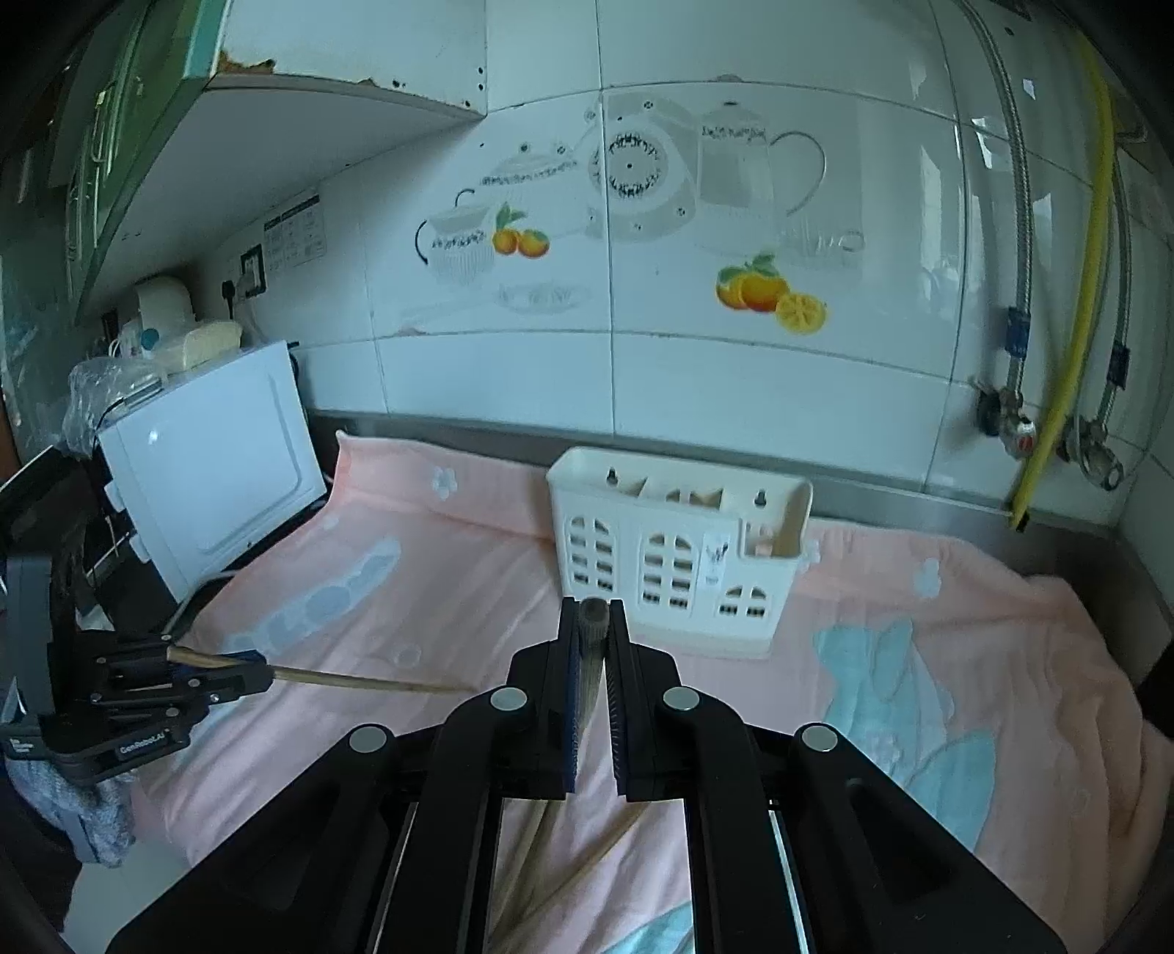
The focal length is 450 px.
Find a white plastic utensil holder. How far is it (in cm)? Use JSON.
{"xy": [679, 547], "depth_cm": 31.2}
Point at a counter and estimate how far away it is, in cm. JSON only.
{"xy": [954, 507], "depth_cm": 32.6}
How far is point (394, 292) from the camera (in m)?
0.480
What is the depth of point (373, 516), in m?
0.561
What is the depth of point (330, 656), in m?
0.355
